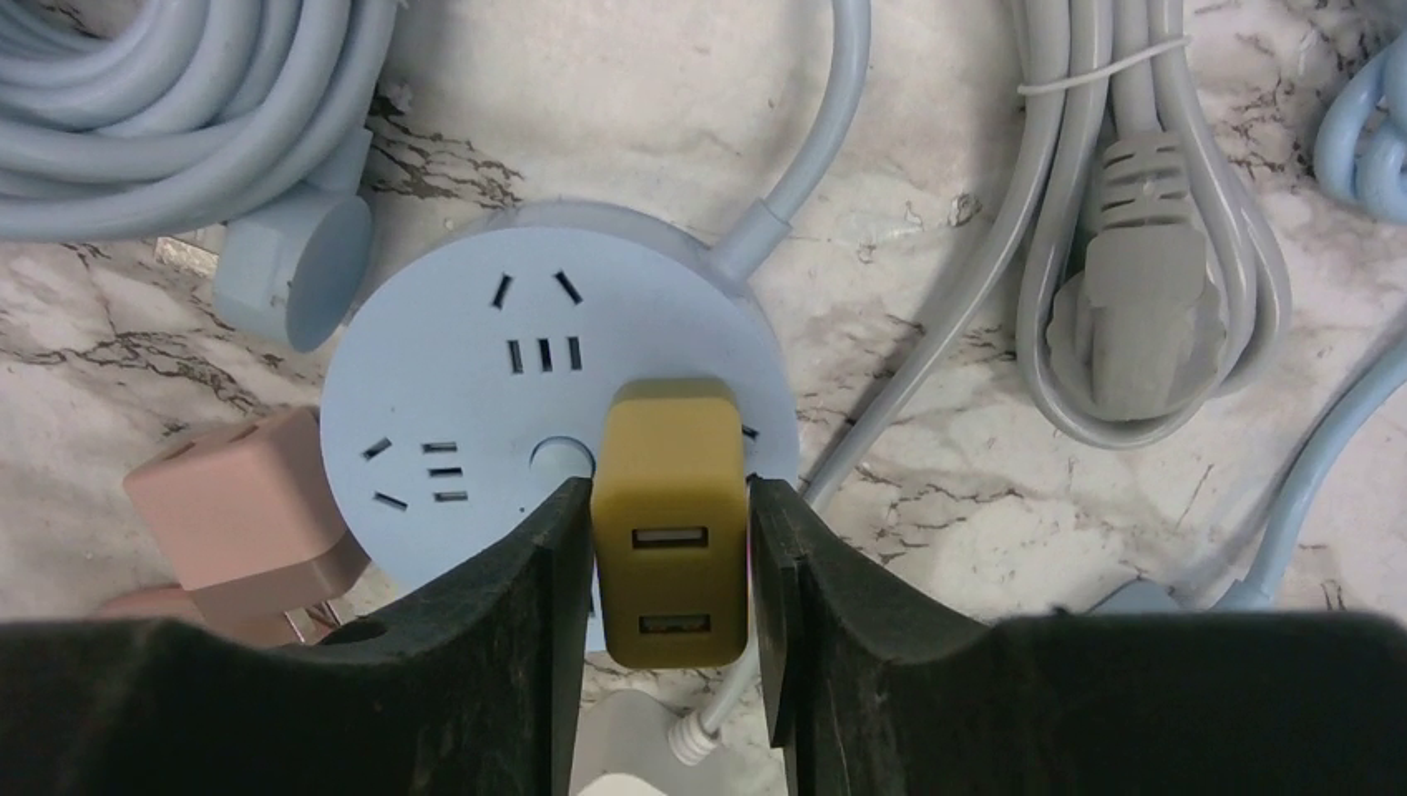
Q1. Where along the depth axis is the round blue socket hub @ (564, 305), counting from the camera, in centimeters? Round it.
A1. 15

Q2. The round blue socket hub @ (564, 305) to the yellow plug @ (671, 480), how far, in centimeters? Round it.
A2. 5

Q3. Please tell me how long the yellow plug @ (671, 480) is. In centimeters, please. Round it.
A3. 6

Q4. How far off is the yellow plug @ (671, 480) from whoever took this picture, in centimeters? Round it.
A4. 12

